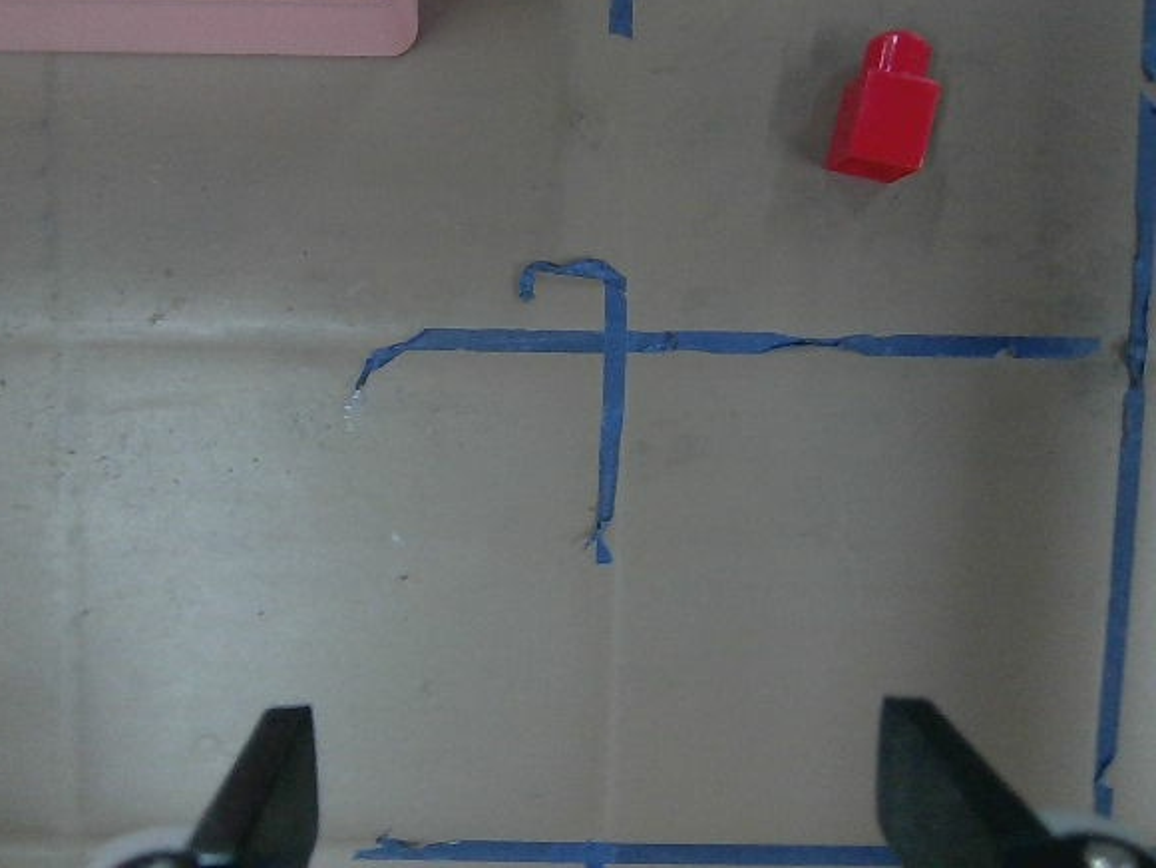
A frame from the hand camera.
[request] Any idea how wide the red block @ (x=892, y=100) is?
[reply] 3.8 centimeters
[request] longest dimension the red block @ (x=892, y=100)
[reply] 6.0 centimeters
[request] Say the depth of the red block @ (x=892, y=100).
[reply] 38.3 centimeters
